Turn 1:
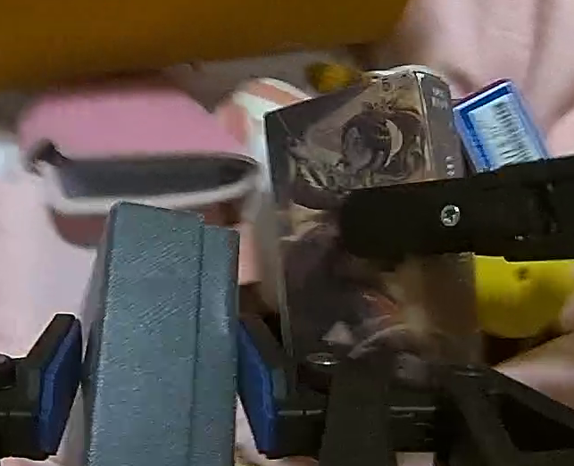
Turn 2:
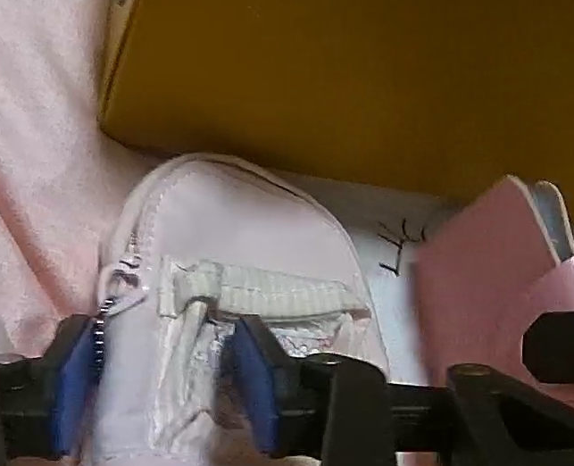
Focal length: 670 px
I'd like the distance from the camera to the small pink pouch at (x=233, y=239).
It's roughly 17.8 centimetres from the lens.
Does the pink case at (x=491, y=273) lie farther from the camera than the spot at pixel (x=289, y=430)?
yes
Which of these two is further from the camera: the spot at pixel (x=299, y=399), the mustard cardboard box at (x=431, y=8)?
The mustard cardboard box at (x=431, y=8) is more distant.
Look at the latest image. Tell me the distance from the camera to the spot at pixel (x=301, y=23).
The camera is 16.8 centimetres from the spot at pixel (x=301, y=23).
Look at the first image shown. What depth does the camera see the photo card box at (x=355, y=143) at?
19.0 centimetres, roughly.
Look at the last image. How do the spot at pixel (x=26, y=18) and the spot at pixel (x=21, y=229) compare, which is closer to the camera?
The spot at pixel (x=21, y=229) is closest.
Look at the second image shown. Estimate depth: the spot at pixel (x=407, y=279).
It's roughly 22.6 centimetres from the lens.
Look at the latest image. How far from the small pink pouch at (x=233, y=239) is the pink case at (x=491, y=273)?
About 7.5 centimetres, straight-line.
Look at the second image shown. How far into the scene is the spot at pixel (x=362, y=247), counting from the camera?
The depth is 22.7 centimetres.
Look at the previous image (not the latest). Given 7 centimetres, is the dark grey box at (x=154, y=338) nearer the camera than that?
no
